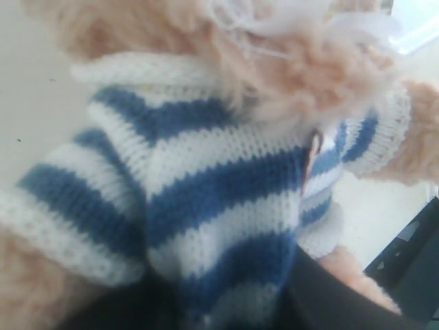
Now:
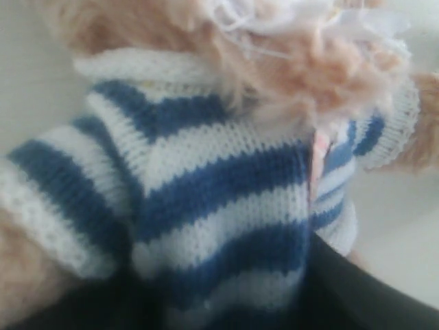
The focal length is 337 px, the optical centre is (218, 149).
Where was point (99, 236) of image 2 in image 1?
moved
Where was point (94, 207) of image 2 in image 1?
moved
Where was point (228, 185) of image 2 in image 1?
moved
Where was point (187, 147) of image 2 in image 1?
moved
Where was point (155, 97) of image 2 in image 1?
moved
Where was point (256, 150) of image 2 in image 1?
moved
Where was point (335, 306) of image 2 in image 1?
on the gripper
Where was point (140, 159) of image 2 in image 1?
moved
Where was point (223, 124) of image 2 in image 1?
moved
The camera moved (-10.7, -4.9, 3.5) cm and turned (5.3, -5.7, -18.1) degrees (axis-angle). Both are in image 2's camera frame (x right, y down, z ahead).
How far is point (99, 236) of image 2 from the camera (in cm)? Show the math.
In image 1: it moved, so can't triangulate
Estimated depth ~ 8.2 cm
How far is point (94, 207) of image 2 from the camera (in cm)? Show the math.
In image 1: it moved, so can't triangulate
Estimated depth ~ 8.3 cm
